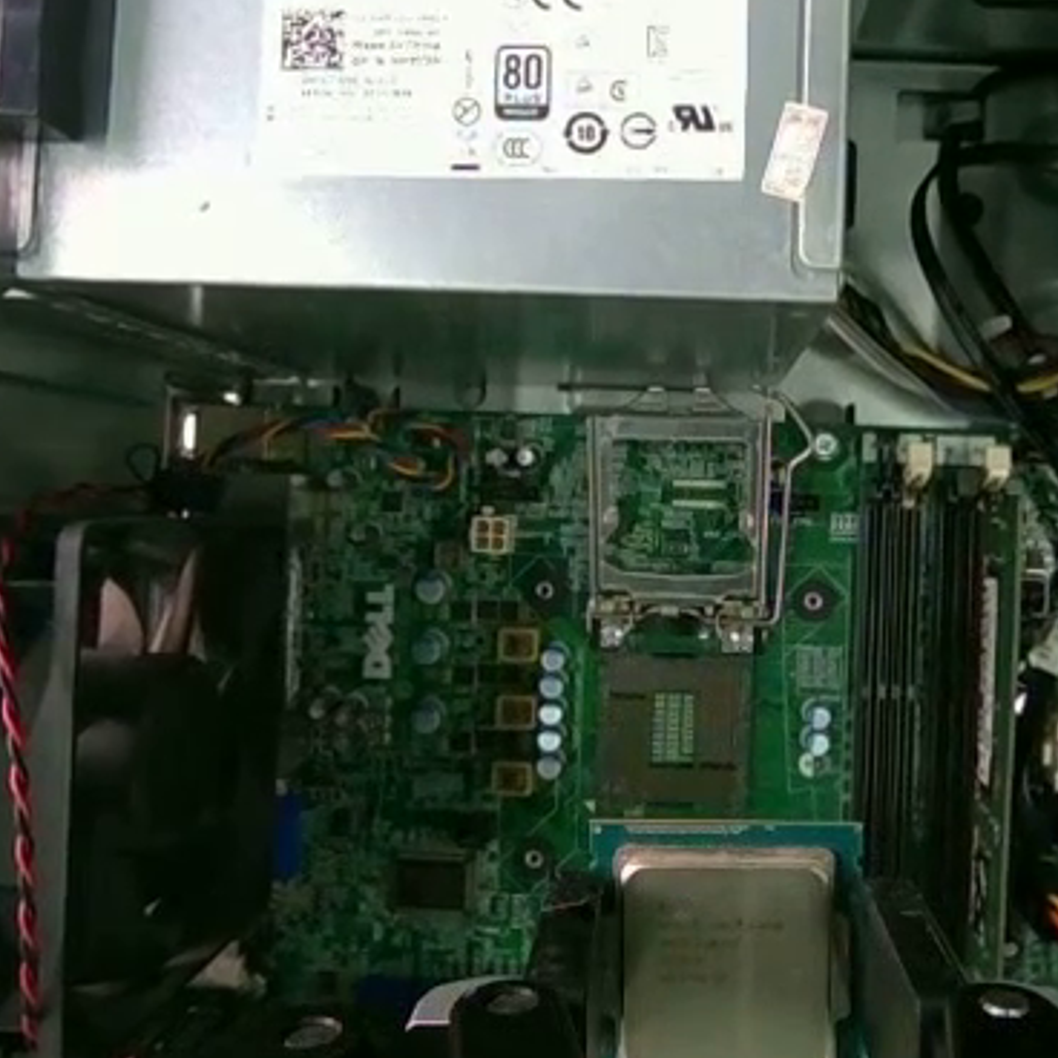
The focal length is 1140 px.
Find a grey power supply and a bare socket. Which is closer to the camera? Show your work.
Grey power supply: at (438, 56), depth ≈ 18.1 cm
Bare socket: at (677, 731), depth ≈ 31.6 cm
Depths: 18.1 < 31.6
Closer: grey power supply
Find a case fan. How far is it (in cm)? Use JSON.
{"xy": [67, 748], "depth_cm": 17.7}
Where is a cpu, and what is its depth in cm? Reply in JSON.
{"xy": [731, 961], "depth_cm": 15.3}
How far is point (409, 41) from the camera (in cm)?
18.1
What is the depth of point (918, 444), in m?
0.310
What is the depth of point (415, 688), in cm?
31.9
